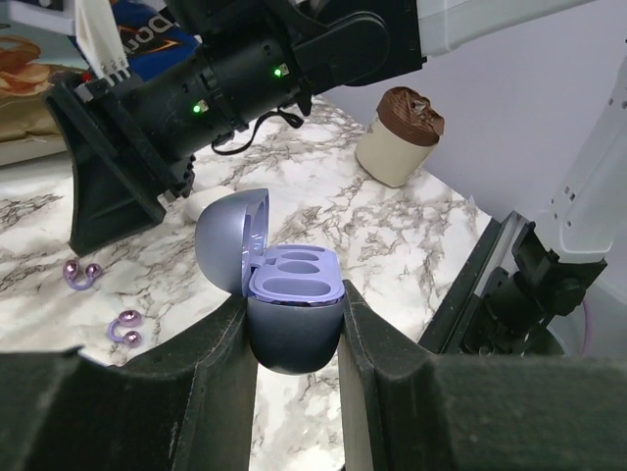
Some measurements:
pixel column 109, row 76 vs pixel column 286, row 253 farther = pixel column 109, row 76
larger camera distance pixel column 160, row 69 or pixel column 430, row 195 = pixel column 430, row 195
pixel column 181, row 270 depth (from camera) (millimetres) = 386
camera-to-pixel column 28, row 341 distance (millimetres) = 291
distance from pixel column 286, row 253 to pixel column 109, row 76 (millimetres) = 191
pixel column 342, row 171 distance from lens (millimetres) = 627
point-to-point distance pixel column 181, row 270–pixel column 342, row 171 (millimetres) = 332
